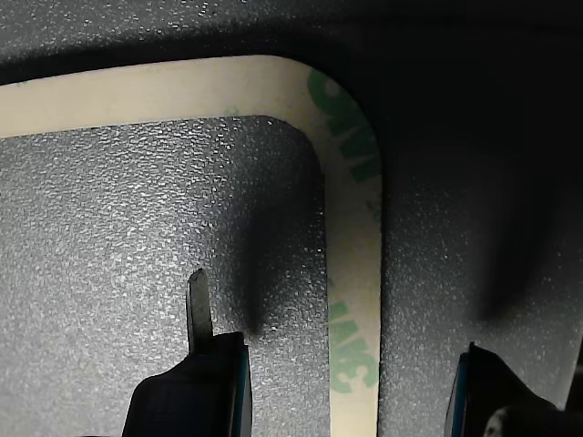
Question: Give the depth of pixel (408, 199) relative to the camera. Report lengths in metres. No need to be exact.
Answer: It's 0.12 m away.

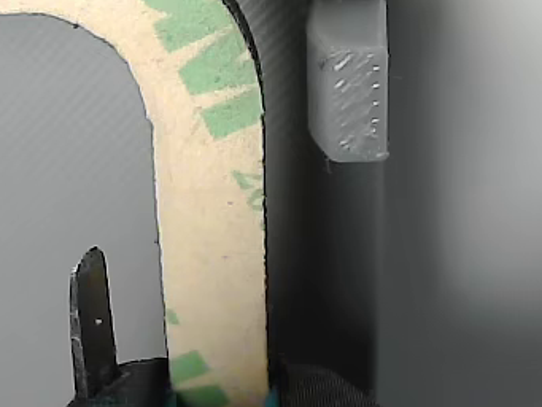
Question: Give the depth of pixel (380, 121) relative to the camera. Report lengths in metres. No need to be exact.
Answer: It's 0.11 m away.

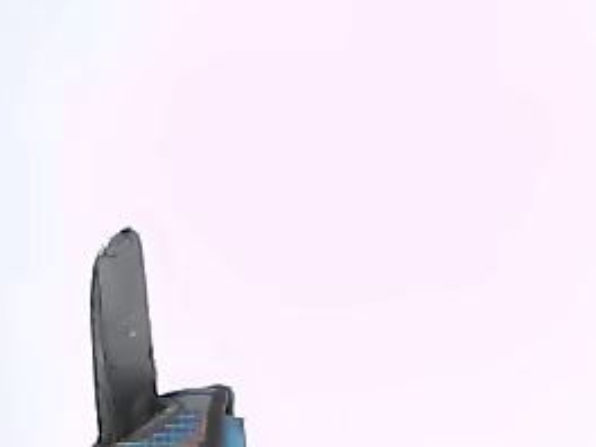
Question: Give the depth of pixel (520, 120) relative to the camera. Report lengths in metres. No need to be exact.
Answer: It's 0.30 m away.

